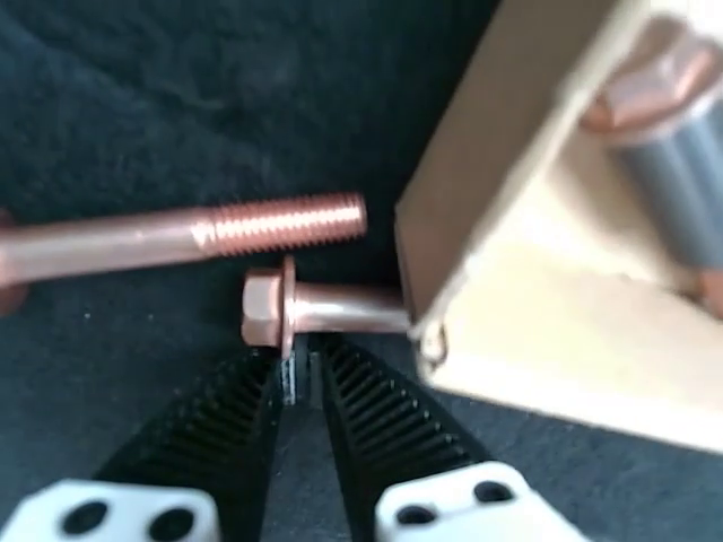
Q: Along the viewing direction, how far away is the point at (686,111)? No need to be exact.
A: 0.08 m.
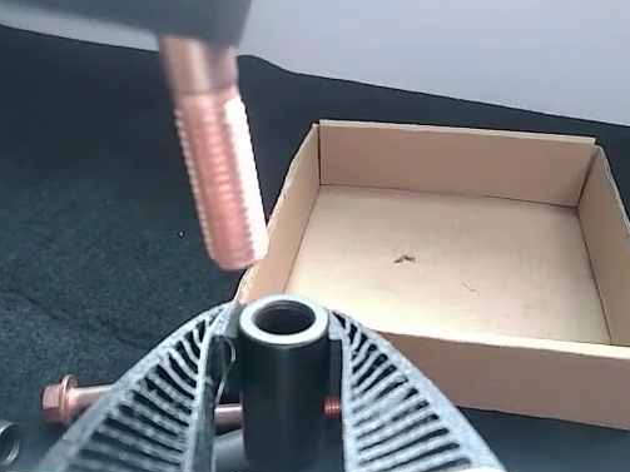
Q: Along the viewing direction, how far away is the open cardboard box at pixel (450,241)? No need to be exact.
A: 0.32 m.
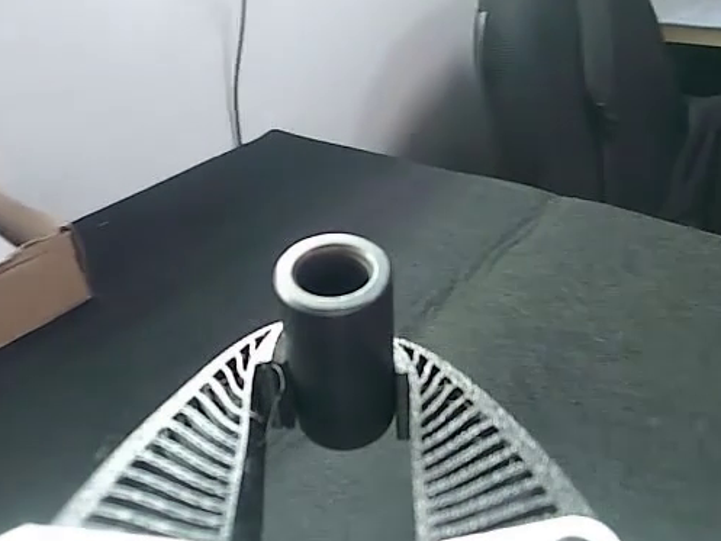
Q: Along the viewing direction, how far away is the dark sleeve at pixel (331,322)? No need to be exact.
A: 0.11 m.
